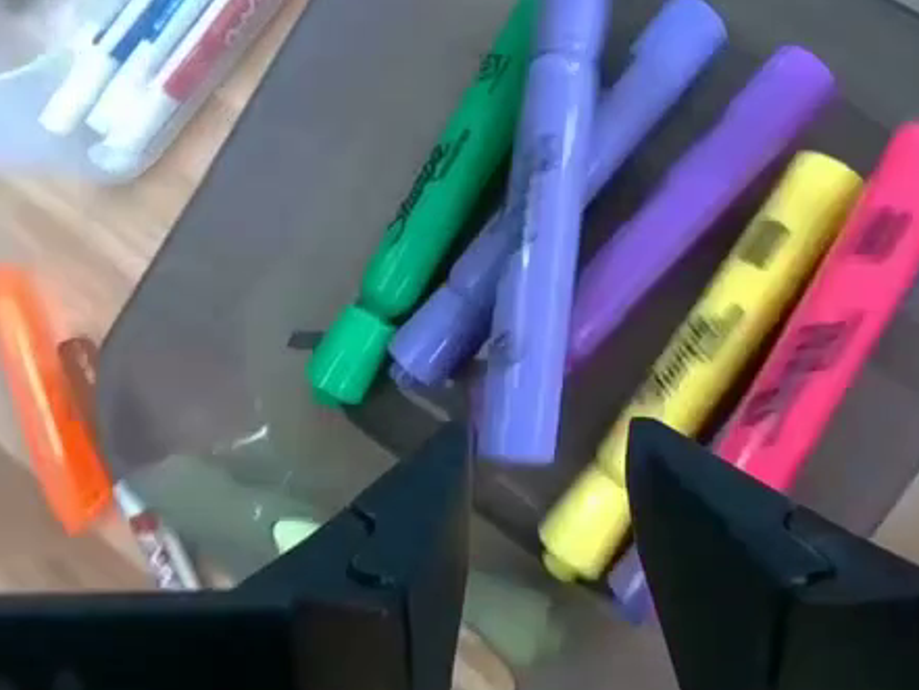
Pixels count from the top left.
Operator: For the purple marker at (782,99), give the up-or-down offset from the gripper's boresight in the wrist image.
A) down by 0.051 metres B) up by 0.051 metres
Robot: B)
Operator: What about the yellow marker at (767,265), within 0.15 metres of the jaw tips?
A) Yes B) No
Robot: A)
Operator: What's the approach distance from the fingertips to the purple marker at (782,99)?
A) 0.111 metres B) 0.049 metres C) 0.032 metres D) 0.074 metres
Robot: D)
Operator: In the direction the gripper is pointing, how far off is the green marker at (472,149)?
A) 0.178 metres B) 0.388 metres C) 0.082 metres
Robot: C)
